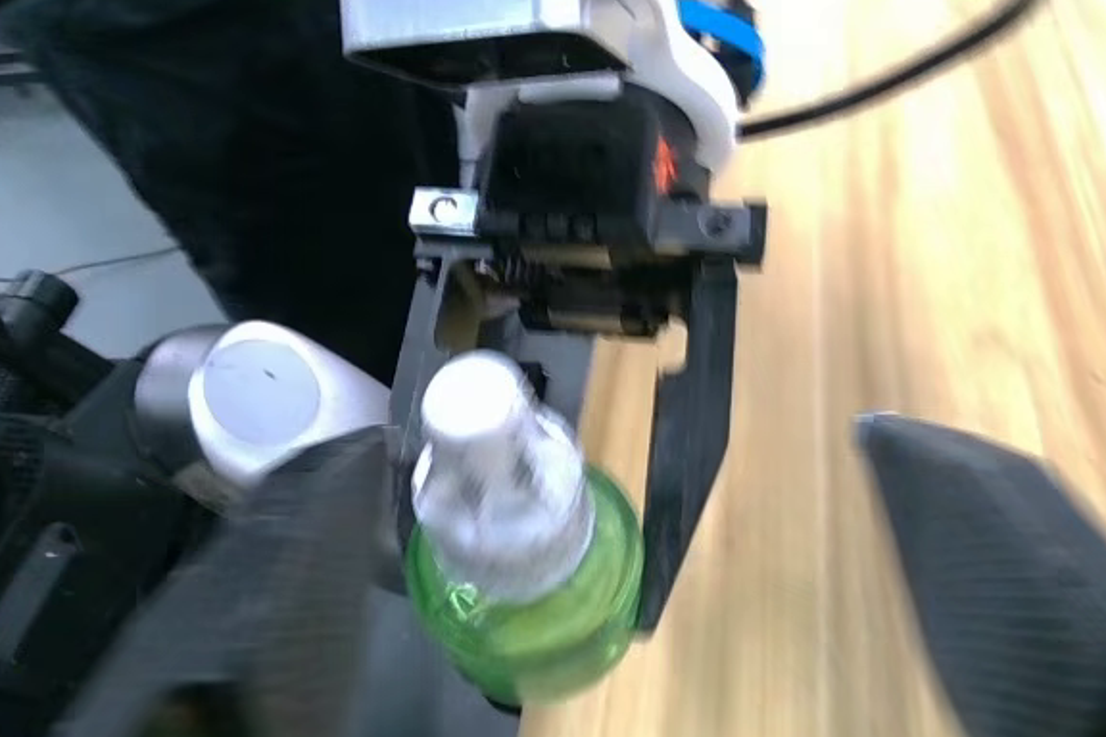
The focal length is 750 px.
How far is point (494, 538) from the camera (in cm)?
10.8
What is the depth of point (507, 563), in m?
0.110
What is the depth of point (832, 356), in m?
0.318
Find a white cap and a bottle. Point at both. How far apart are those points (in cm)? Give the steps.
White cap: pixel (500, 492), depth ≈ 10.5 cm
Bottle: pixel (525, 547), depth ≈ 10.9 cm
Gap in the image plane ≈ 0.9 cm
Depth gap = 10.9 − 10.5 = 0.4 cm
Straight-line distance = √(gap in the image plane² + depth gap²) = √(0.9² + 0.4²) = 1.0 cm
